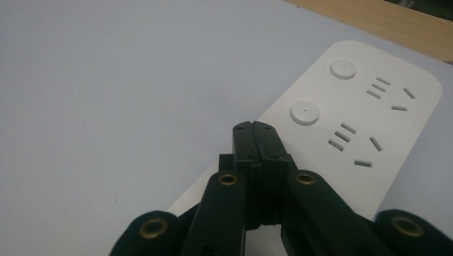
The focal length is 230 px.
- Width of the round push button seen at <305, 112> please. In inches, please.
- Approximately 0.6 in.
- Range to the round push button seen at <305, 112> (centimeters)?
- Approximately 12.3 cm.
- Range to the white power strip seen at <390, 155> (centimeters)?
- Approximately 11.1 cm.
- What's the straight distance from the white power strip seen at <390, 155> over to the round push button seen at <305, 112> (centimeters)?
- Approximately 4.5 cm.
